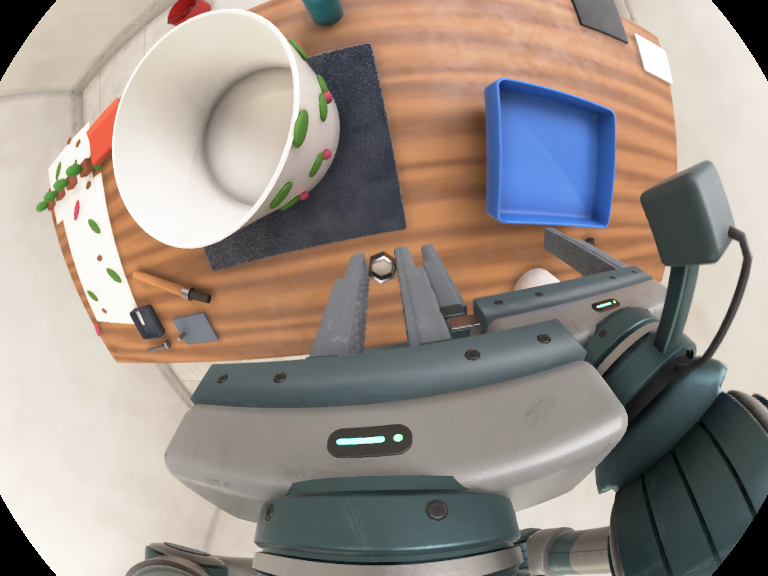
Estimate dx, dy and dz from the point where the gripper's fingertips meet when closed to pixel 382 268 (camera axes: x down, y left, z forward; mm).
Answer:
(3, -1, 5)

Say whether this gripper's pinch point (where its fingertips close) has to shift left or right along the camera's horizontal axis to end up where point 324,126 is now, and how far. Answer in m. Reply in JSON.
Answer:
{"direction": "left", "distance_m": 0.057}

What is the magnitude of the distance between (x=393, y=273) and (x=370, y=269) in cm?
1.8

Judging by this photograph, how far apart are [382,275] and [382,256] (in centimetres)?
2.2

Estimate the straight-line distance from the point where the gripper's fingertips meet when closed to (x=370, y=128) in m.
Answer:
0.21

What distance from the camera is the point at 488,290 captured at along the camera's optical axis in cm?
41.9

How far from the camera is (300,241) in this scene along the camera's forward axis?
0.37 metres

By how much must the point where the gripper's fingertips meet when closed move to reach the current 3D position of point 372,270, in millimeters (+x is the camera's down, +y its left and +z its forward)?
(5, 7, 6)

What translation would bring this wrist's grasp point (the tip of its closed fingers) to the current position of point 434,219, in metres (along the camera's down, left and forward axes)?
(-0.080, -0.075, 0.159)

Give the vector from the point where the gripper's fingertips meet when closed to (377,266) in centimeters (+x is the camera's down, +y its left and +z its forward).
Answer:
(0.1, 0.3, 0.5)

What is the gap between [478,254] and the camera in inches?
15.37

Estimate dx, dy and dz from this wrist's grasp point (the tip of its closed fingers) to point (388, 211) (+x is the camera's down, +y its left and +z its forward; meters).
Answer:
(-0.087, -0.008, 0.146)

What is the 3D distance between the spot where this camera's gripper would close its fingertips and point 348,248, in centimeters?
19.0

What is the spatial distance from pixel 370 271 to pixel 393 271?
0.058ft

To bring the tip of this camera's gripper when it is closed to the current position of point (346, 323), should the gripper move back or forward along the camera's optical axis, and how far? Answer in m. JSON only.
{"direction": "back", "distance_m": 0.090}

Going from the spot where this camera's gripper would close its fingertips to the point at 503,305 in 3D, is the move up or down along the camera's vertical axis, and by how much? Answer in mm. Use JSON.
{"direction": "down", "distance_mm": 27}

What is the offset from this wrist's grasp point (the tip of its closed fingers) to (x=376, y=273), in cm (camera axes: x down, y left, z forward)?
(0.7, 0.4, 0.7)

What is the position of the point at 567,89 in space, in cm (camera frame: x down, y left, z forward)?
(-31.5, -29.1, 25.8)

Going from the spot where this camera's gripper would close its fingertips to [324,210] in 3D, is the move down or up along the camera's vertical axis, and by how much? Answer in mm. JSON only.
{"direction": "up", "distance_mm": 90}

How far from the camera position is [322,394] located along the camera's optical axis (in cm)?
6.6
